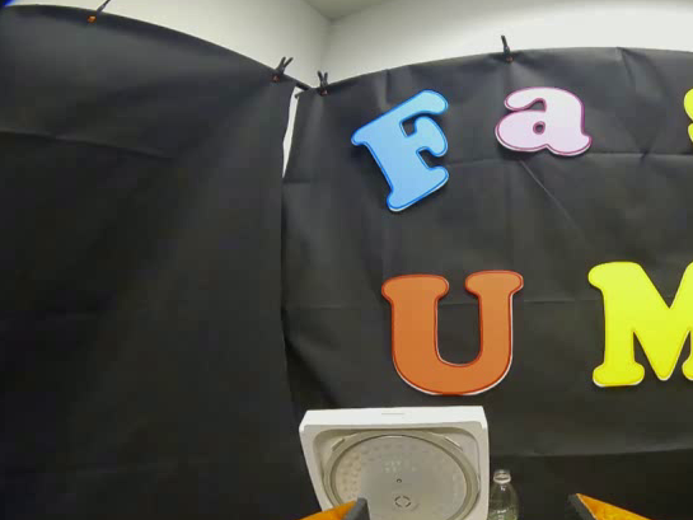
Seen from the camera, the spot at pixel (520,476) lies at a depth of 644 millimeters.
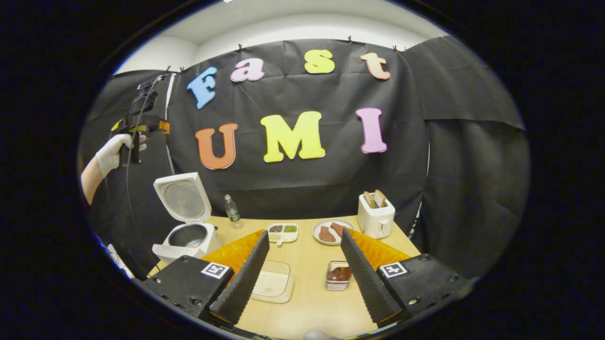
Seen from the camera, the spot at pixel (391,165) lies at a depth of 867 millimeters.
